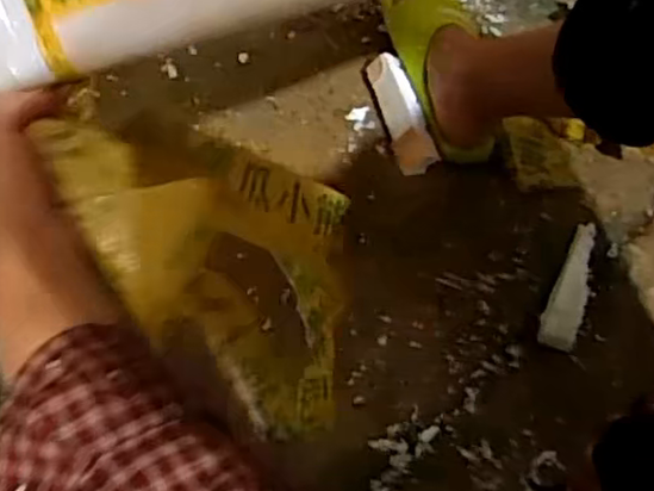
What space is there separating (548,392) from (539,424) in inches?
1.28

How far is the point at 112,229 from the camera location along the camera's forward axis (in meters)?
0.372

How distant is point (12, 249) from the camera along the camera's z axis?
35.7 centimetres

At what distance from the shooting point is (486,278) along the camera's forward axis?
2.700 ft

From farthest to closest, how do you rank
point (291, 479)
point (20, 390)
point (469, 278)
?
1. point (469, 278)
2. point (291, 479)
3. point (20, 390)

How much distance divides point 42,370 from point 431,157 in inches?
23.30

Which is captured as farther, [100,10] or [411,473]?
[411,473]

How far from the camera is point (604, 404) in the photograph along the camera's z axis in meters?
0.766

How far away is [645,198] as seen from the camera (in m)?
0.855

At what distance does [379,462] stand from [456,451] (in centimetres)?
7.4

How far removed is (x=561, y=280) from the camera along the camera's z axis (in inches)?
31.66

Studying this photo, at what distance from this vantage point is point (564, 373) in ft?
2.566

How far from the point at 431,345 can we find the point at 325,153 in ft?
0.787

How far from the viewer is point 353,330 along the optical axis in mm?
799

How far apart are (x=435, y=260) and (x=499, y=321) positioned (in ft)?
0.292

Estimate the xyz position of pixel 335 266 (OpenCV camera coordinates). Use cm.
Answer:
(0.8, 2.1, 81.3)

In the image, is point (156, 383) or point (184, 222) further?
point (184, 222)

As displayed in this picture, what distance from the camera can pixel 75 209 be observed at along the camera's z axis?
37.8cm

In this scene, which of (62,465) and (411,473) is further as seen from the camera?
(411,473)

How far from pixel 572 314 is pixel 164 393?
554mm

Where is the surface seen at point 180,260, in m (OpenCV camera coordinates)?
(-0.068, 0.007, 0.375)

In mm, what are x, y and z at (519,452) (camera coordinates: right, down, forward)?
(180, 193, 757)

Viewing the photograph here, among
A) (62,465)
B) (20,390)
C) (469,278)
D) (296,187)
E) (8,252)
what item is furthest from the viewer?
(469,278)
